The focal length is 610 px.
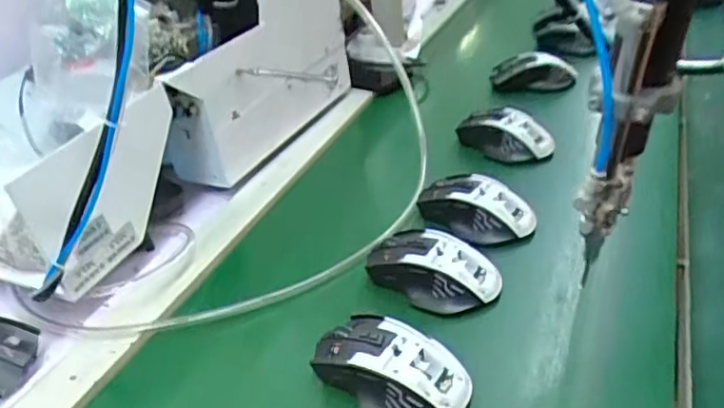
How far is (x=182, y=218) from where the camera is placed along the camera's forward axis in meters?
0.68

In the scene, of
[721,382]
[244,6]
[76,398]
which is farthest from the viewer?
[244,6]

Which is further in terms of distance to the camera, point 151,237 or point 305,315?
point 151,237

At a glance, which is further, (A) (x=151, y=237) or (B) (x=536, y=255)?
(A) (x=151, y=237)

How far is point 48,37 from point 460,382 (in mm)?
461

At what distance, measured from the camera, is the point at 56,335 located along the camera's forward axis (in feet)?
1.69

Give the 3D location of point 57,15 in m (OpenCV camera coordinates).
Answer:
(-0.277, -0.171, 0.554)

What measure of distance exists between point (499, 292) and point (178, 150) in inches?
15.16

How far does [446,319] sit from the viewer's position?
1.601 ft

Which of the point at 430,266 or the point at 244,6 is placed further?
the point at 244,6

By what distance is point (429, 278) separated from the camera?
50.1 centimetres

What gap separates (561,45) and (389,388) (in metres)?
0.88

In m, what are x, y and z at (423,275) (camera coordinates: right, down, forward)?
(0.051, 0.059, 0.502)

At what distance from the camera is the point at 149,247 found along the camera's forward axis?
0.61 metres

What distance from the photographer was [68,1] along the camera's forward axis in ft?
1.78

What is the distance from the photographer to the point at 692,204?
1.887 feet

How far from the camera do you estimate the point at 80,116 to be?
62.9cm

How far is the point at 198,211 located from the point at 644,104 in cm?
50.9

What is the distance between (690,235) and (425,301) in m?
0.25

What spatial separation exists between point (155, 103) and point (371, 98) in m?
0.42

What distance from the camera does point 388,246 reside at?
1.780ft

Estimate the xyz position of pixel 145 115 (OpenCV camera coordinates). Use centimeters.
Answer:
(-20.6, -8.4, 57.9)

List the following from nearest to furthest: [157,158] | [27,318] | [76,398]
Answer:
[76,398] < [27,318] < [157,158]
